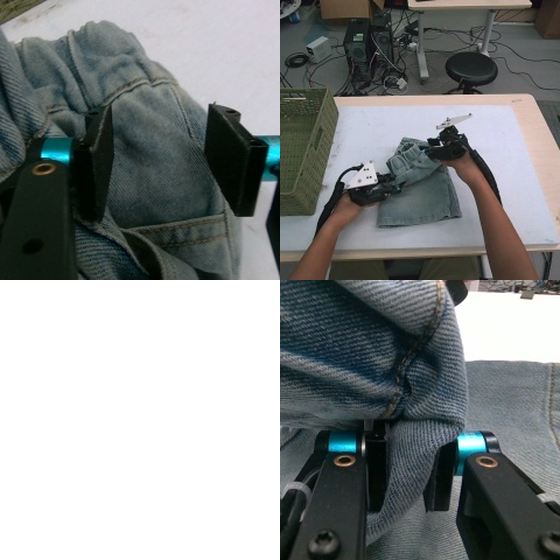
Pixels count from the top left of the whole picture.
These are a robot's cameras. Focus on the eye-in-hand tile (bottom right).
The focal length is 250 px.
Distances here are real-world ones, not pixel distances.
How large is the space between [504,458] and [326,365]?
0.202ft

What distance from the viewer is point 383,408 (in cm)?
8.6

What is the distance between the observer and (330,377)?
2.94 inches

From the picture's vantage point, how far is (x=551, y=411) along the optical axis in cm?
19.8

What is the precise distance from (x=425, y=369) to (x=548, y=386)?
150mm

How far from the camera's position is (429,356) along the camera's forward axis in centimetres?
8.1

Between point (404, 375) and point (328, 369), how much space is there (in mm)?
24

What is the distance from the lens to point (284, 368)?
71 mm

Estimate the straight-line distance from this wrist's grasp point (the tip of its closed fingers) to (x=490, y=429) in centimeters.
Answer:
10.0

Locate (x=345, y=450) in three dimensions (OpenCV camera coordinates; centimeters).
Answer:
(-2.6, 1.1, 8.6)

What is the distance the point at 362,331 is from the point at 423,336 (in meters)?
0.018

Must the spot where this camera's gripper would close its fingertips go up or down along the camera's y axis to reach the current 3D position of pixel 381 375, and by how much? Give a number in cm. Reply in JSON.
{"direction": "up", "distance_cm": 2.2}

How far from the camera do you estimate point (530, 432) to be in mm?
194

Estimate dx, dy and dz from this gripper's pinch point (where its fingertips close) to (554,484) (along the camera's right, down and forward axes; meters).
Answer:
(0.087, 0.030, 0.048)

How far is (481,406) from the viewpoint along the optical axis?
0.210m

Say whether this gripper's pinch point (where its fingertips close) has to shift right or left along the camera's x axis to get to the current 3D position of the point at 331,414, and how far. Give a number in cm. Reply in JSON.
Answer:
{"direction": "left", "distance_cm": 2.2}

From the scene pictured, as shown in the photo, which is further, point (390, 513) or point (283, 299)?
point (390, 513)

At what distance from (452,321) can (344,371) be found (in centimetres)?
3.5

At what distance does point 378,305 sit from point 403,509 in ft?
0.212

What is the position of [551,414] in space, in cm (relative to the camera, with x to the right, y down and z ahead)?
(9.2, -0.4, 19.7)

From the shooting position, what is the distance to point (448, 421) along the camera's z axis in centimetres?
8.6

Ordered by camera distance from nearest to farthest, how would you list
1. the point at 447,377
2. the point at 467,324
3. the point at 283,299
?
the point at 283,299 < the point at 447,377 < the point at 467,324

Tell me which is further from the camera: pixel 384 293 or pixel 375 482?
pixel 375 482

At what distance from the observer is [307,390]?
0.076 metres

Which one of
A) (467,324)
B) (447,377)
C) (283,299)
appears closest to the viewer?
(283,299)

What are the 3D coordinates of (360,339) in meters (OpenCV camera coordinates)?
(-0.018, -0.024, 0.074)
